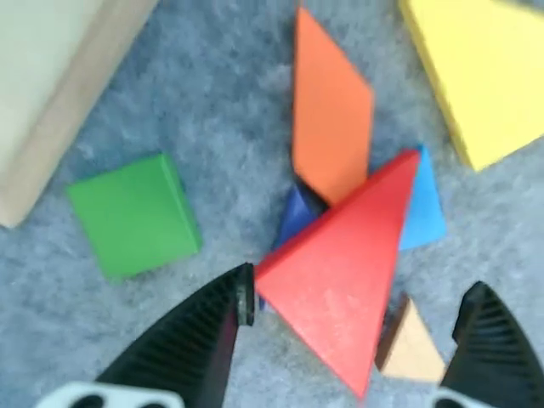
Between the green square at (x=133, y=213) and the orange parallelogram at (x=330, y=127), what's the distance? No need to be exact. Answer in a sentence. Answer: The Euclidean distance from the green square at (x=133, y=213) to the orange parallelogram at (x=330, y=127) measures 7cm.
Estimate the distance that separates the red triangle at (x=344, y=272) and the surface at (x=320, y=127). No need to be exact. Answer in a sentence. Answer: From the red triangle at (x=344, y=272) to the surface at (x=320, y=127) it is 5cm.
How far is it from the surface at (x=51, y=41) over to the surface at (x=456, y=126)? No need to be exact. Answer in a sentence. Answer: The real-world distance between the surface at (x=51, y=41) and the surface at (x=456, y=126) is approximately 13cm.
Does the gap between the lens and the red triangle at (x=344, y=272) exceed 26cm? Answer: no
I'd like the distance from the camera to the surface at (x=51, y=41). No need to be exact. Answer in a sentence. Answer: The surface at (x=51, y=41) is at a depth of 12cm.
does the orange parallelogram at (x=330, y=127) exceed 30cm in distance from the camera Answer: no
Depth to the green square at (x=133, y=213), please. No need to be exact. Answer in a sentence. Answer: The depth of the green square at (x=133, y=213) is 13cm.
